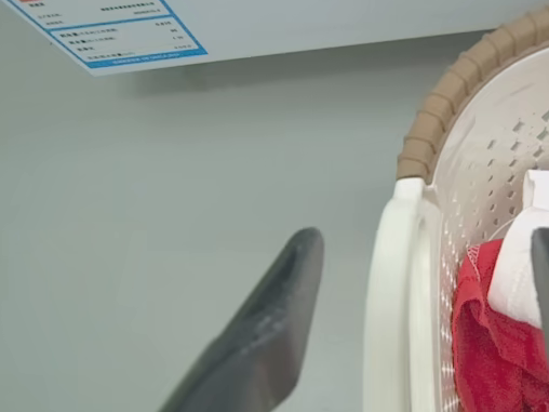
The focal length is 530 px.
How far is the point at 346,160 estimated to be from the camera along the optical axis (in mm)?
312

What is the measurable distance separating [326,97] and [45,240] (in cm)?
18.0

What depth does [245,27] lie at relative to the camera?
11.72 inches

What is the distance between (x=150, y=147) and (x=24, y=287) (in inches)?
4.07

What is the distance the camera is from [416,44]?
0.32 m

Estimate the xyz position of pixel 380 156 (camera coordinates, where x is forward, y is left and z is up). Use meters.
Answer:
(0.308, -0.062, 0.030)

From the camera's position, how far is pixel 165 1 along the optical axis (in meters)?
0.28

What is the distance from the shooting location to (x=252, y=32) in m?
0.30

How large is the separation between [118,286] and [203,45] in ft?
0.46

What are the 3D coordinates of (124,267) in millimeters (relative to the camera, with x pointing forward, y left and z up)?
(326, 80, -35)

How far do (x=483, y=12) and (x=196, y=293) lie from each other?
0.718 ft

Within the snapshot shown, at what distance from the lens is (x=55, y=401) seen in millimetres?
308

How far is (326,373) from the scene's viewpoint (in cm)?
25.5

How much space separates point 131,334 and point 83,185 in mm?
95

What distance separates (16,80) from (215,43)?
145 mm

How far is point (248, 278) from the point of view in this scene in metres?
0.31

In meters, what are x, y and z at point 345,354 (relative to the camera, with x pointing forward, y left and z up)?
(0.258, -0.034, -0.073)

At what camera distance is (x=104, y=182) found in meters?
0.35
